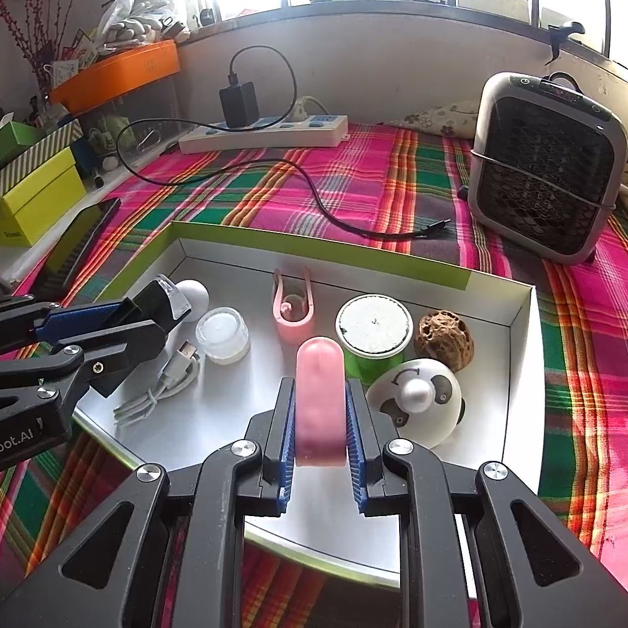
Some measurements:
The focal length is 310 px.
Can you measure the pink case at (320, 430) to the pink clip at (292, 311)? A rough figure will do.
about 8 centimeters

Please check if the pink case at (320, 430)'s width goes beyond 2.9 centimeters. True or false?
false

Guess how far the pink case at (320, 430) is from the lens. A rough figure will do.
about 10 centimeters

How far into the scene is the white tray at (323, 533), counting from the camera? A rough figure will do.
about 10 centimeters

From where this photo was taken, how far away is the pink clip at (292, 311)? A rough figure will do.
about 17 centimeters

